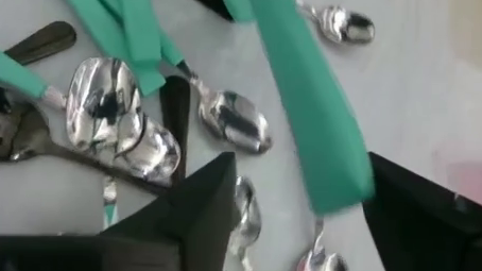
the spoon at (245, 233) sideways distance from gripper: 2.1 centimetres to the left
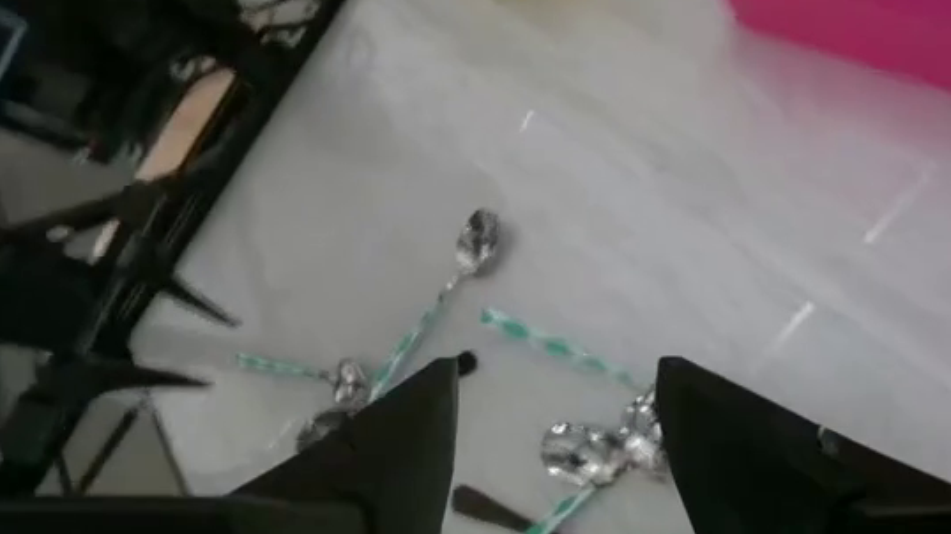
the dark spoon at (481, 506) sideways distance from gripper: 2.4 centimetres to the left
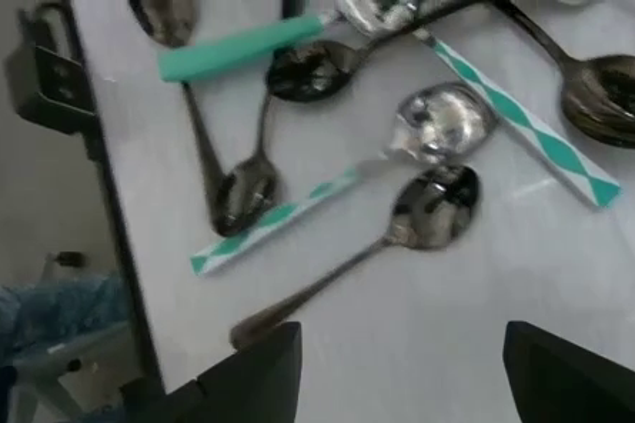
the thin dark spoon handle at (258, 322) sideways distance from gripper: 7.0 centimetres to the left
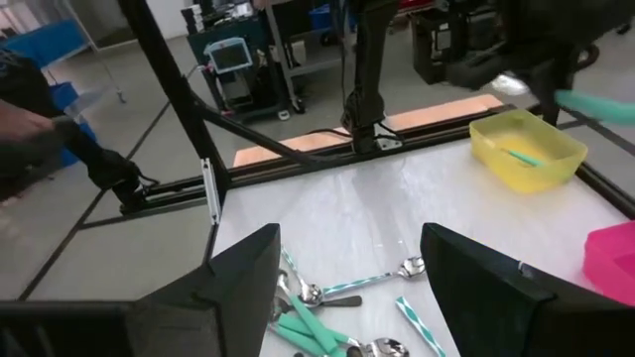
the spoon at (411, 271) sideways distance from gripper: 13.4 centimetres to the right
